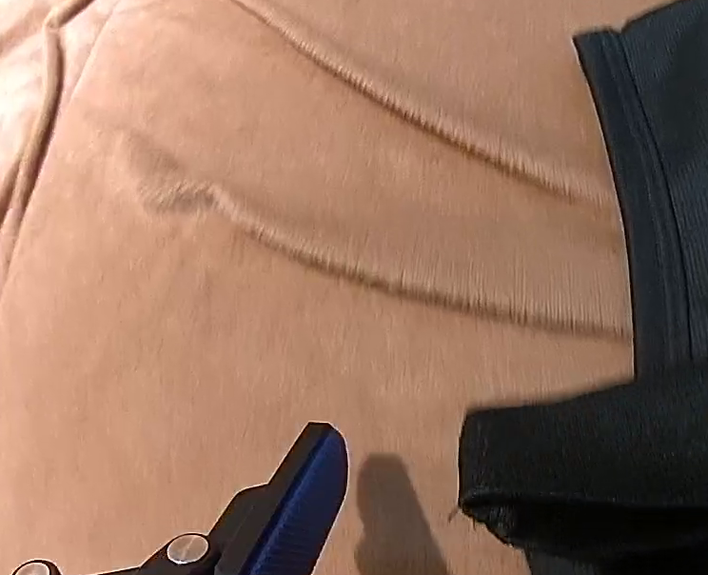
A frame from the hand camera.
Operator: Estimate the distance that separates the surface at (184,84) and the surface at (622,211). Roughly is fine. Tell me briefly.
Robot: roughly 18 cm
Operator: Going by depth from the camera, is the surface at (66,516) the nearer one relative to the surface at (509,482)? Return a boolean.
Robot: false
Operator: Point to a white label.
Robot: There isn't a white label in this view.
